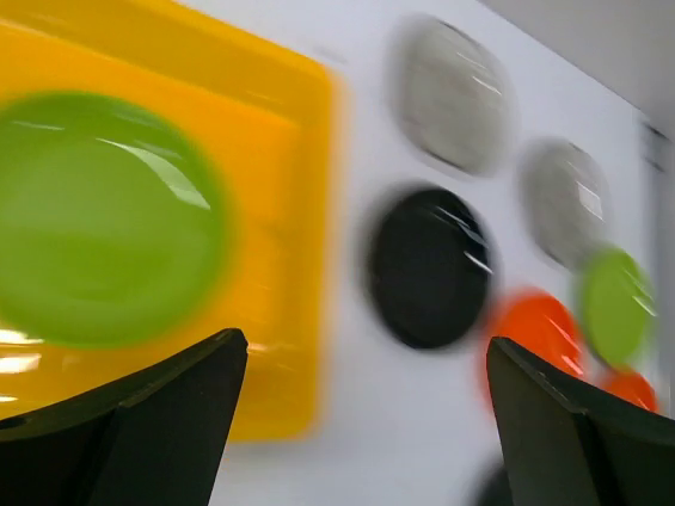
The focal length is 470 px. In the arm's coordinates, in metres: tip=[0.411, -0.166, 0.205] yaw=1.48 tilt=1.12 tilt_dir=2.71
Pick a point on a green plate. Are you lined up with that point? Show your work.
Green plate: at (112, 214)
Going straight down, the gripper lands at: (207, 346)
Gap right in the picture ~ -0.060 m
Gap up in the picture ~ 0.078 m
Picture right, in the arm's axes = (cos(yaw), sin(yaw)) = (cos(1.48), sin(1.48)) = (0.091, 0.996)
Picture up, in the arm's axes = (-sin(yaw), cos(yaw)) = (-0.996, 0.091)
Move = gap right * picture right + gap up * picture up = -0.060 * (0.091, 0.996) + 0.078 * (-0.996, 0.091) = (-0.083, -0.053) m
Target = tip + move = (0.411, -0.166) + (-0.083, -0.053) = (0.328, -0.219) m
Length of the move = sqrt((-0.083)**2 + (-0.053)**2) = 0.098 m
Lined up (within 0.02 m)? 0.098 >= 0.02, so no
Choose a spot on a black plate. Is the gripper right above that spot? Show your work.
Black plate: at (428, 255)
Going straight down, the gripper lands at: (207, 346)
Gap right in the picture ~ 0.184 m
Gap up in the picture ~ 0.082 m
Picture right, in the arm's axes = (cos(yaw), sin(yaw)) = (cos(1.48), sin(1.48)) = (0.091, 0.996)
Picture up, in the arm's axes = (-sin(yaw), cos(yaw)) = (-0.996, 0.091)
Move = gap right * picture right + gap up * picture up = 0.184 * (0.091, 0.996) + 0.082 * (-0.996, 0.091) = (-0.065, 0.191) m
Target = tip + move = (0.411, -0.166) + (-0.065, 0.191) = (0.346, 0.025) m
Length of the move = sqrt((-0.065)**2 + 0.191**2) = 0.202 m
Lined up (within 0.02 m)? 0.202 >= 0.02, so no
